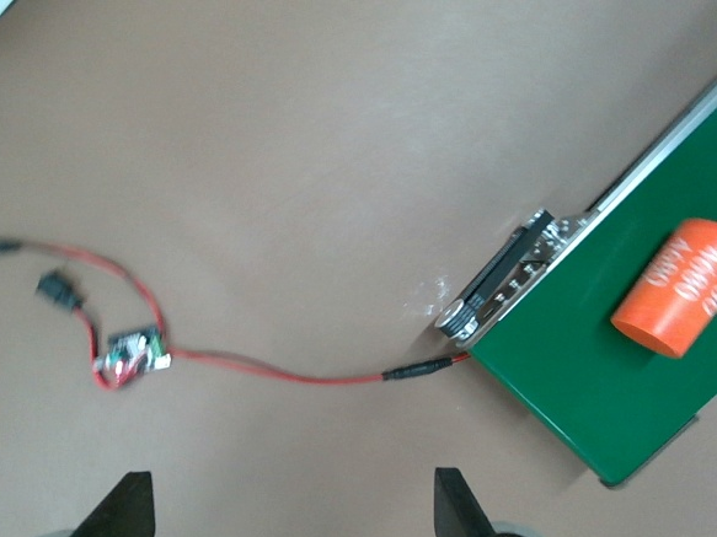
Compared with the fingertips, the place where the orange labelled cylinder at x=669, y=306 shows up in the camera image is higher.
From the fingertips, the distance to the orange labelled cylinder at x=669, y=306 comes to 277 millimeters.
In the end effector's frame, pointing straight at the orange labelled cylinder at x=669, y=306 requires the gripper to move up.
